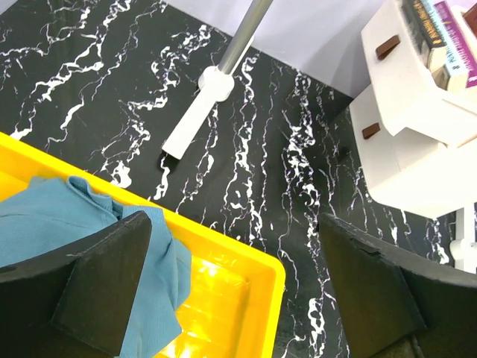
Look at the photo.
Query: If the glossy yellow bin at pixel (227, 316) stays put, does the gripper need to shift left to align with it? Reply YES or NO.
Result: YES
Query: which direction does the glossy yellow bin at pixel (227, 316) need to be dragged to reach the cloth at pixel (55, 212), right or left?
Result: Left
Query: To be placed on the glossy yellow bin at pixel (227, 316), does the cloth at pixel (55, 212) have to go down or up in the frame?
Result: Down
